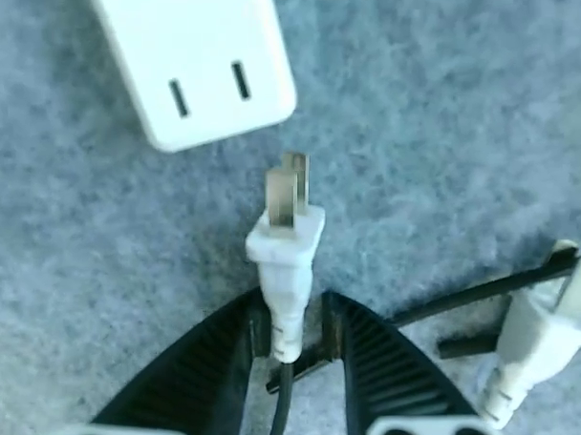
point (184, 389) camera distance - 8.7 centimetres.
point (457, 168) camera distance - 9.6 centimetres.
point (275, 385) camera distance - 12.5 centimetres.
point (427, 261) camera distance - 10.6 centimetres.
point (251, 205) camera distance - 10.2 centimetres.
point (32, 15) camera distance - 8.4 centimetres.
